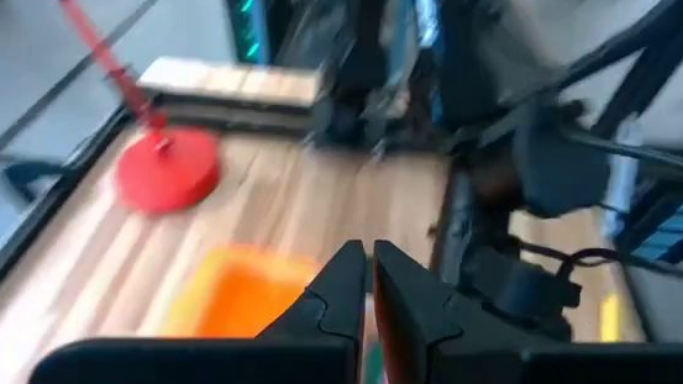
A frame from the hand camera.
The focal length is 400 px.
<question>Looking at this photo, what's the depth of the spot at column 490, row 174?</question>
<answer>Approx. 282 millimetres</answer>
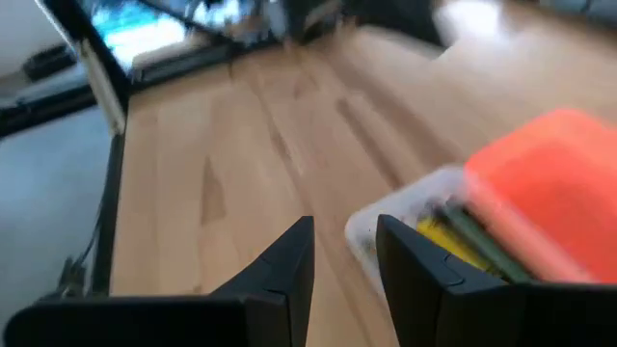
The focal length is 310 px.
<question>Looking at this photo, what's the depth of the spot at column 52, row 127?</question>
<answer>Approx. 541 millimetres</answer>
